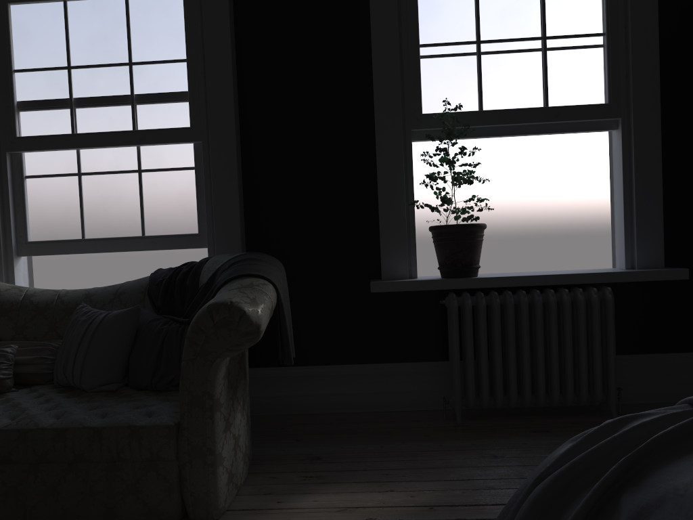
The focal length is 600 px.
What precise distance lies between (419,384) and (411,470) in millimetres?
1148

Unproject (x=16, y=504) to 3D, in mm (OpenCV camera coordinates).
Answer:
(-1416, 999, 2575)

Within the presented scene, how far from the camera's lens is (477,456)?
3.18 meters

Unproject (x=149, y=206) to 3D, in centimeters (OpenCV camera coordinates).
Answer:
(-137, -45, 417)

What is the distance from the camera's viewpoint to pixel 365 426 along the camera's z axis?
12.5 ft

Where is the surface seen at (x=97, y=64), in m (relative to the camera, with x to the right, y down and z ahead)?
(-1.70, -1.41, 4.09)

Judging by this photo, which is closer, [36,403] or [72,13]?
[36,403]

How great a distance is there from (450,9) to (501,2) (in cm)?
34

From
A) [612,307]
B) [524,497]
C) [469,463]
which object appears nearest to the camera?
[524,497]

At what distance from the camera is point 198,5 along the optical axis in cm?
402

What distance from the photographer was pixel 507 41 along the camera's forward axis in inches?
155

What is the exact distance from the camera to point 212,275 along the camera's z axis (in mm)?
3193

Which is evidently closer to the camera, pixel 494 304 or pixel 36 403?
pixel 36 403

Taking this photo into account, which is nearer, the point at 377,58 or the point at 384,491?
the point at 384,491

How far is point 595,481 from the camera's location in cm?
151

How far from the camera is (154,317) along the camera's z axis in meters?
3.30

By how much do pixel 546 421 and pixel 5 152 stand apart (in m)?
4.01

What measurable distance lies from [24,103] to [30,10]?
24.9 inches

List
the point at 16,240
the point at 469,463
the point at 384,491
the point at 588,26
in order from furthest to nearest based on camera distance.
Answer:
the point at 16,240 > the point at 588,26 > the point at 469,463 > the point at 384,491

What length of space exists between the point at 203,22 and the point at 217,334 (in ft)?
8.07

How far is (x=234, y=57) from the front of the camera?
407 centimetres

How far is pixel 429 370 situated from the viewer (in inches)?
162

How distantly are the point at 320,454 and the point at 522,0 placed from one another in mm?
3140
